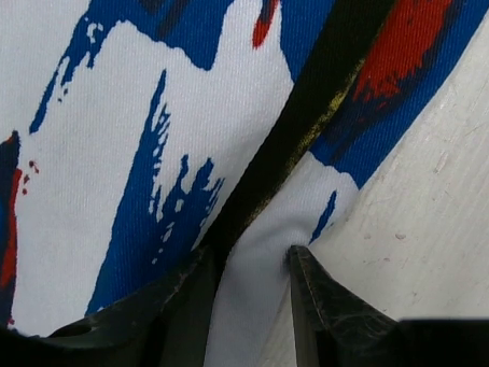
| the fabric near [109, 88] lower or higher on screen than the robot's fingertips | higher |
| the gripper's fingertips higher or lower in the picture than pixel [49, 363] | higher |
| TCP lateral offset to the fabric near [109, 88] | 1.8 inches left |
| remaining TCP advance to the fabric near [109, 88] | 1.4 inches |
